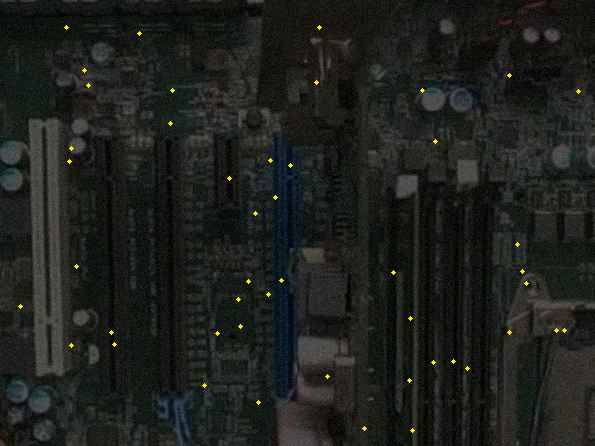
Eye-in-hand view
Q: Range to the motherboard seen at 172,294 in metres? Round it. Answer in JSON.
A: {"result_m": 0.26}
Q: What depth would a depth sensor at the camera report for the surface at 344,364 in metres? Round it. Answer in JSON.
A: {"result_m": 0.13}
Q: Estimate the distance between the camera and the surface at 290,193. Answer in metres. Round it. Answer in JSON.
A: {"result_m": 0.26}
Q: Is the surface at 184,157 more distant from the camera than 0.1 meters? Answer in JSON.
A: {"result": true}
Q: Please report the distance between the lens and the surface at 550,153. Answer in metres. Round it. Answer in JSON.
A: {"result_m": 0.27}
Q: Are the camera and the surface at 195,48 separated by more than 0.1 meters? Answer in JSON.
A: {"result": true}
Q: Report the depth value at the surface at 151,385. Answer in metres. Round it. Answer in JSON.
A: {"result_m": 0.26}
